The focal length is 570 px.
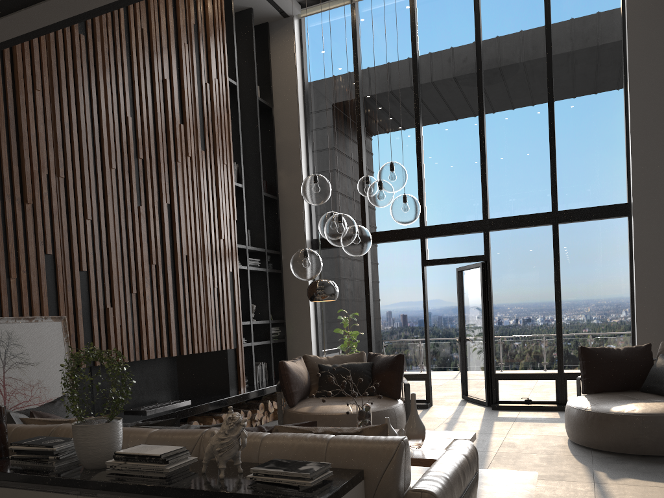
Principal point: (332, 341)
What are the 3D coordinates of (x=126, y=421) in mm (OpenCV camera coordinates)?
(-1910, 746, 5267)

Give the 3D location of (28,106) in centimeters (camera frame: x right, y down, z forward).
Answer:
(-239, -186, 448)

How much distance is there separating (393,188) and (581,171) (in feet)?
14.2

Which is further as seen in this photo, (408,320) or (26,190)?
(408,320)

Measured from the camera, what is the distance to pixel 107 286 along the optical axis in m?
5.18

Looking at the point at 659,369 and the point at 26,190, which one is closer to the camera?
the point at 26,190

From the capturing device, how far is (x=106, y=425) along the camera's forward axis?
2.52 meters

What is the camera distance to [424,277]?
7.89m

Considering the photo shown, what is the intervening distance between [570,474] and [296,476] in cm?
313

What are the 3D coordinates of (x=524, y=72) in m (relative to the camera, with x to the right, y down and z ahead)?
(2.48, -3.47, 7.32)

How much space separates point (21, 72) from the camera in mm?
4408

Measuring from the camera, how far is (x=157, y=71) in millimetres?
5923

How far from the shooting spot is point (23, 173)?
14.5 ft

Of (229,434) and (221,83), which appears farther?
(221,83)

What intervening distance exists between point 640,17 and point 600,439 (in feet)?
16.3

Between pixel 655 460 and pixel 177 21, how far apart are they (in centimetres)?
647

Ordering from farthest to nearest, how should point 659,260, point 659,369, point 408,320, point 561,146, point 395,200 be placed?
point 408,320 > point 561,146 > point 659,260 > point 659,369 > point 395,200

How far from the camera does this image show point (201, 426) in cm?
284

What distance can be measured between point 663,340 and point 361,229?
14.6 feet

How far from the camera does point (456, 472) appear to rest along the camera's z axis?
8.48 ft

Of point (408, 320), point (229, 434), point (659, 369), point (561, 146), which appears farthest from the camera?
point (408, 320)

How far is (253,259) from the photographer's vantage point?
795 centimetres

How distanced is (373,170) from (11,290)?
211 inches
